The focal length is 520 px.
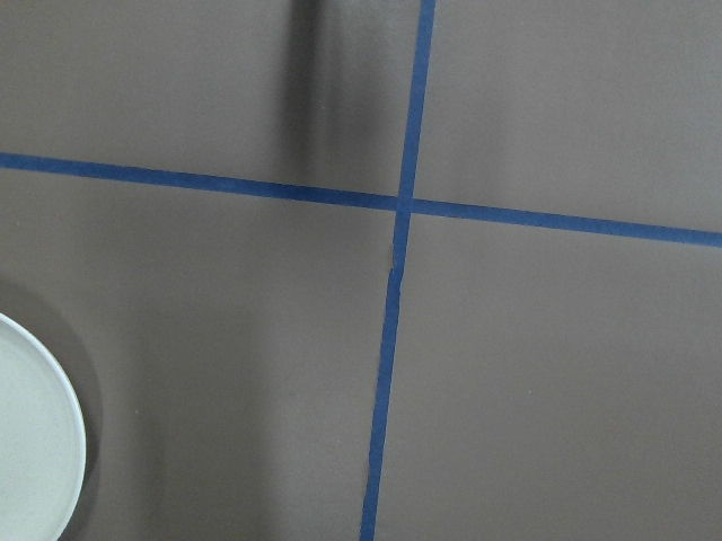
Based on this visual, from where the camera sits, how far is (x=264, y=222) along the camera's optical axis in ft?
1.16

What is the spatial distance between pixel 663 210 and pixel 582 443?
175 mm

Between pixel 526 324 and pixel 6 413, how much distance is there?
358 mm

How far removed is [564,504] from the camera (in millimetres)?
375

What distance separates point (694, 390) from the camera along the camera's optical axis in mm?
374

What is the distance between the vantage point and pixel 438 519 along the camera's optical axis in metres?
0.37

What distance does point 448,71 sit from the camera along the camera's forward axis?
0.35 meters

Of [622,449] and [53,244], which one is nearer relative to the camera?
[53,244]

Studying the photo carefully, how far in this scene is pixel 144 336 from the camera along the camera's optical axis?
35.4 cm

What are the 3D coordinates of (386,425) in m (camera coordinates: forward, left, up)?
(0.365, -0.017, -0.110)

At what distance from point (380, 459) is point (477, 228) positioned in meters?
0.17

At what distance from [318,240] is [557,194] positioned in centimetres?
16.8

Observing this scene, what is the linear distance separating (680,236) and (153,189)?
0.36 metres

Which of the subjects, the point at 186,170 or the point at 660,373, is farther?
the point at 660,373

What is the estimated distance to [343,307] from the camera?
1.177 ft

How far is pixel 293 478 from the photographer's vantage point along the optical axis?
36.5cm

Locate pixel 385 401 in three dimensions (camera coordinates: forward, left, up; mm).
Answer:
(364, -16, -93)

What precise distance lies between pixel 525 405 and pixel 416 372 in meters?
0.08

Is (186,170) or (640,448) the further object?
(640,448)

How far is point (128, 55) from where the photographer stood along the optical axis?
342mm

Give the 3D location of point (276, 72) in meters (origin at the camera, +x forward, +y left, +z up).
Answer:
(0.347, 0.057, 0.131)
